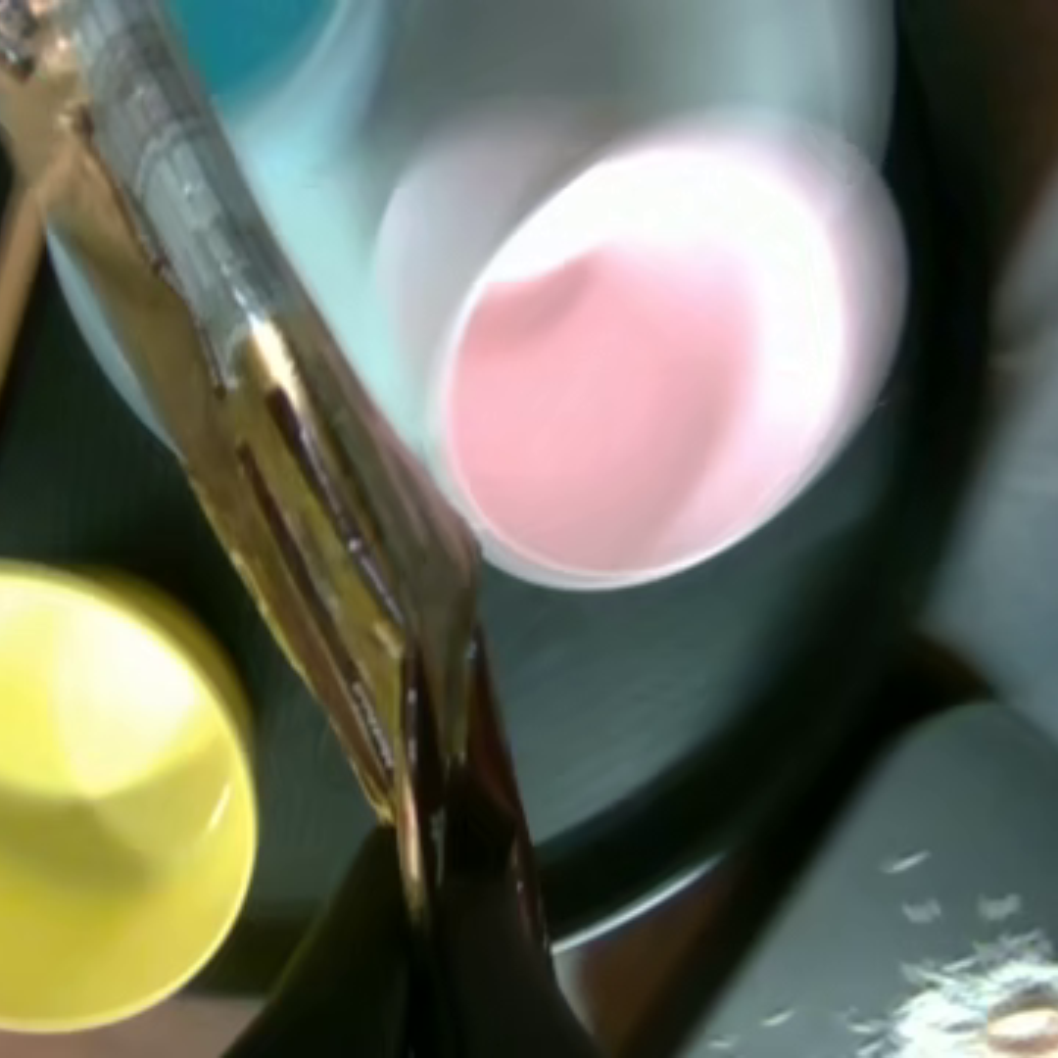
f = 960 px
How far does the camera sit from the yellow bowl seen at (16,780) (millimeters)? It's 273 millimeters away.
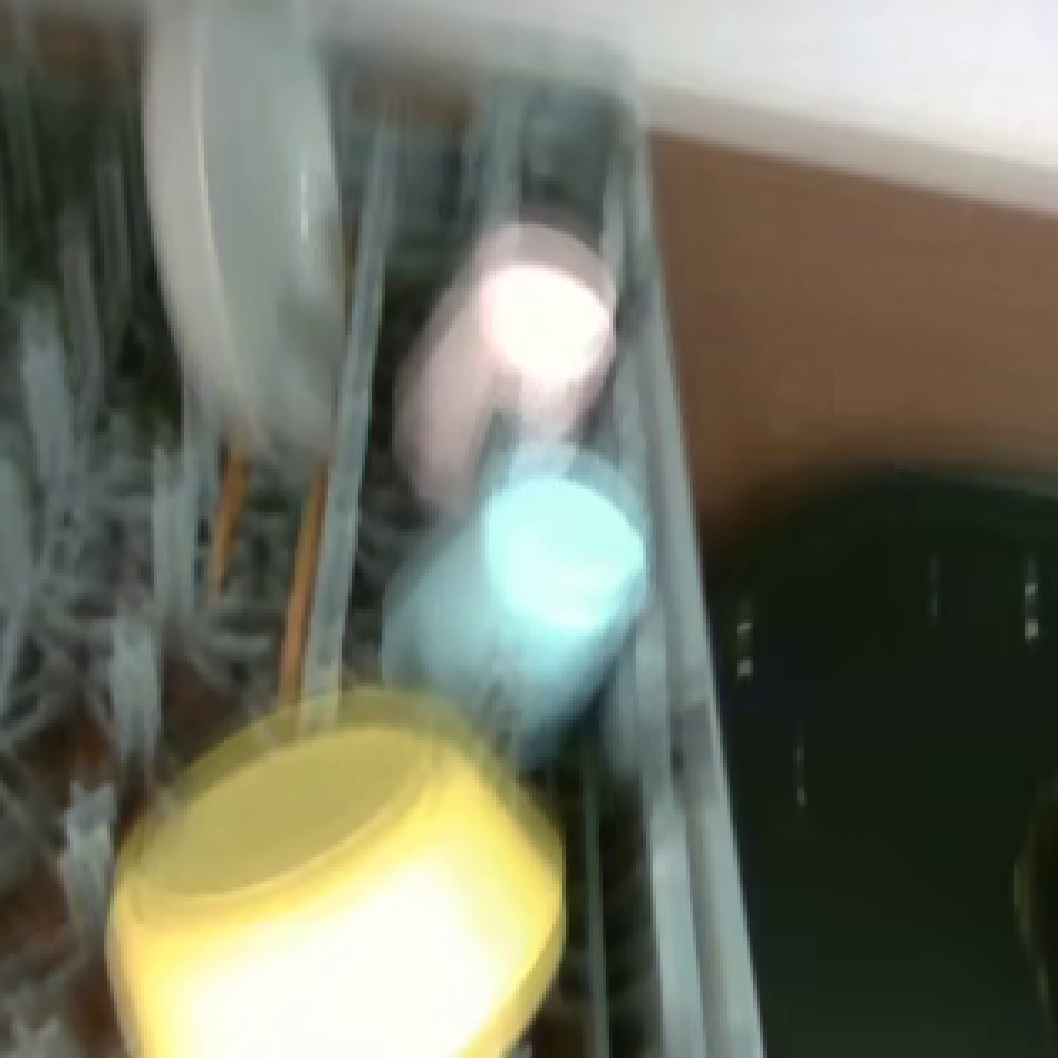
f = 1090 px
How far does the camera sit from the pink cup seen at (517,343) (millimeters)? It's 381 millimeters away.
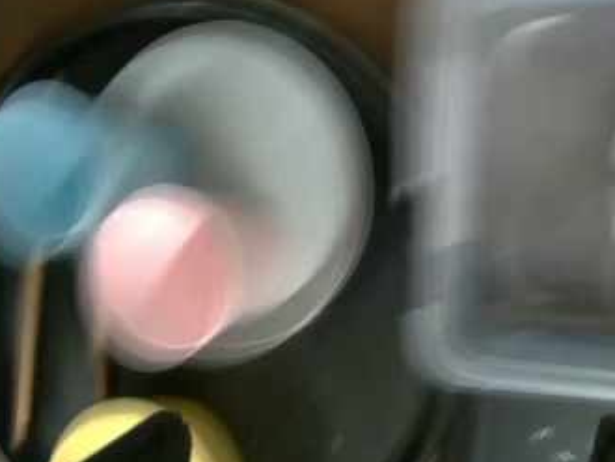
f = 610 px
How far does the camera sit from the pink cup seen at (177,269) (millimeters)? It's 282 millimeters away.
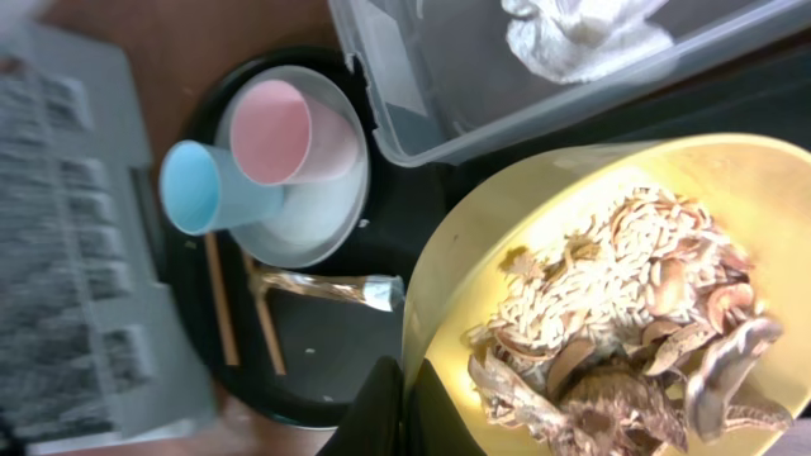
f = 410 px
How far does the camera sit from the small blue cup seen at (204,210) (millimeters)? It's 368 millimeters away.
